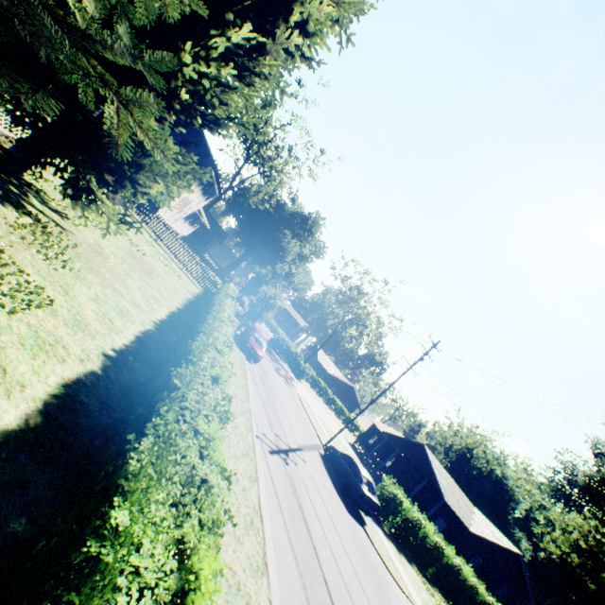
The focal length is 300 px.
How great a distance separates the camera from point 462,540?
27344 millimetres

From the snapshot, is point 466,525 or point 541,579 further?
point 541,579

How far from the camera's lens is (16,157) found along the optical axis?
30.2ft

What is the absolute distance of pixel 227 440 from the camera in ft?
28.9

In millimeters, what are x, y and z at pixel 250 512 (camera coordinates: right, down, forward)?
(-1210, 4941, 7105)

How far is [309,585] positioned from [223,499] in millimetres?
6102

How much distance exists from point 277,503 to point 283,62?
584 inches

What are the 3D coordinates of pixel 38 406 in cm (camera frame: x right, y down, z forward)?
(-388, 153, 444)

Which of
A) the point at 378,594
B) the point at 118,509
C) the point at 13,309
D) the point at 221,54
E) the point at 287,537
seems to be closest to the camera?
the point at 118,509

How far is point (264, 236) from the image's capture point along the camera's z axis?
65.0 meters

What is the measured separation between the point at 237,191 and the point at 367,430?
49042 mm

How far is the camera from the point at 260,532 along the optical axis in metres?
6.84

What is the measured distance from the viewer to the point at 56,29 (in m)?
2.16

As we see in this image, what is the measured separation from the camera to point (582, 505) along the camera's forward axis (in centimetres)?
3862

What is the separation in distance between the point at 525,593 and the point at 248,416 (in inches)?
1498

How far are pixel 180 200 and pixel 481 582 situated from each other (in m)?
41.9

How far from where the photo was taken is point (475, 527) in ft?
91.6

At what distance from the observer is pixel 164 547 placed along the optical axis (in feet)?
8.24

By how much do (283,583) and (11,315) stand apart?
24.6 feet

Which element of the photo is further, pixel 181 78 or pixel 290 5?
pixel 290 5

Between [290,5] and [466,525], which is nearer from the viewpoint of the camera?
[290,5]

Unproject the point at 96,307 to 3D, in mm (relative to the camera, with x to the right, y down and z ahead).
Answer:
(-5522, 140, 8125)

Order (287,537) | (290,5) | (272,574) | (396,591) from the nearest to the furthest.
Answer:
1. (272,574)
2. (287,537)
3. (290,5)
4. (396,591)
